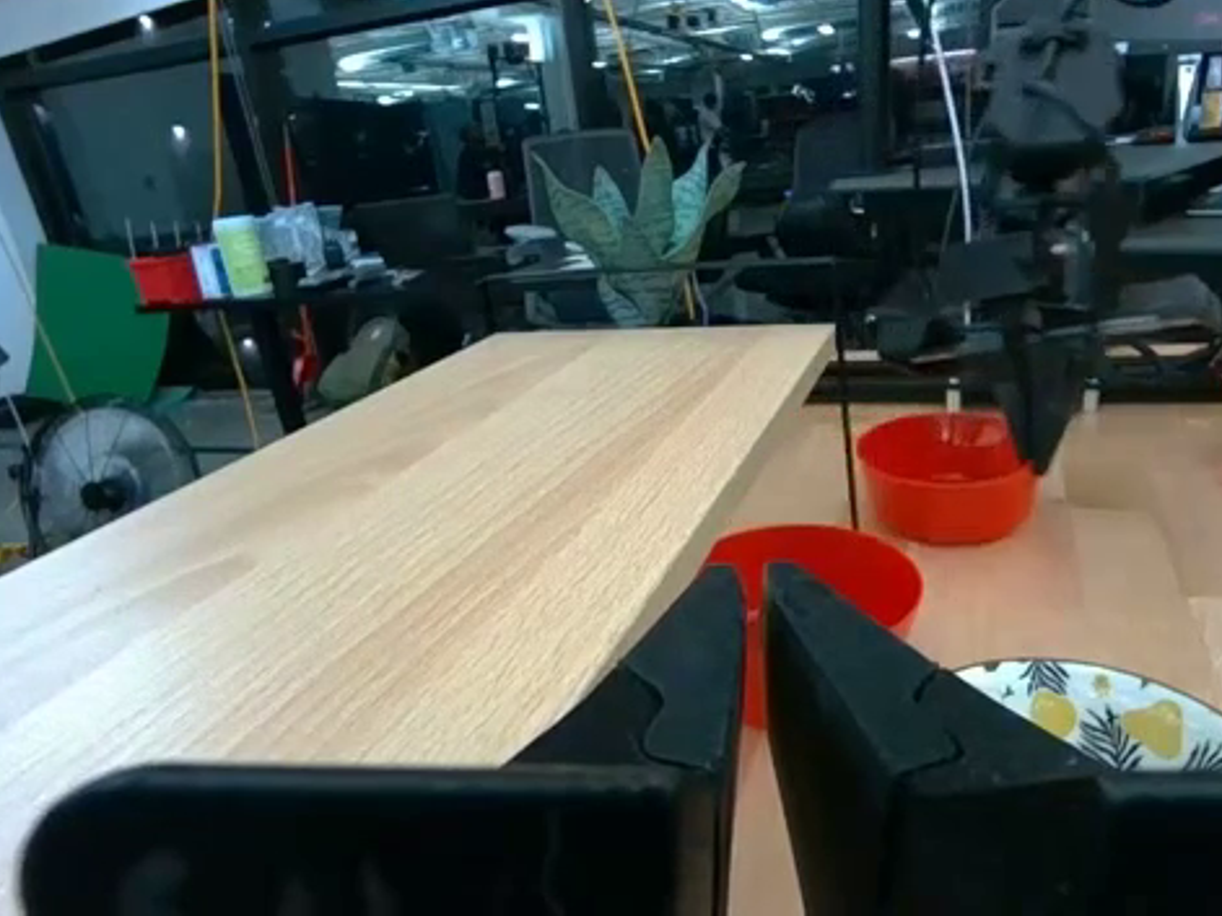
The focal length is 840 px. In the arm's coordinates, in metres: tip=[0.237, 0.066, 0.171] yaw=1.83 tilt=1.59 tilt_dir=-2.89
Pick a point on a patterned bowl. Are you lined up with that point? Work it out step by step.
Patterned bowl: at (1116, 712)
Spot straight below the gripper: (771, 866)
Error right in the picture ≈ 0.133 m
Error up in the picture ≈ 0.151 m
Picture right, in the arm's axes = (cos(yaw), sin(yaw)) = (cos(1.83), sin(1.83)) = (-0.256, 0.967)
Picture up, in the arm's axes = (-sin(yaw), cos(yaw)) = (-0.967, -0.256)
Move = error right × picture right + error up × picture up = 0.133 × (-0.256, 0.967) + 0.151 × (-0.967, -0.256) = (-0.180, 0.090) m
Target = tip + move = (0.237, 0.066) + (-0.180, 0.090) = (0.057, 0.156) m
Distance to move = √((-0.180)² + 0.090²) = 0.201 m
Lined up (within 0.02 m)? 0.201 ≥ 0.02, so no
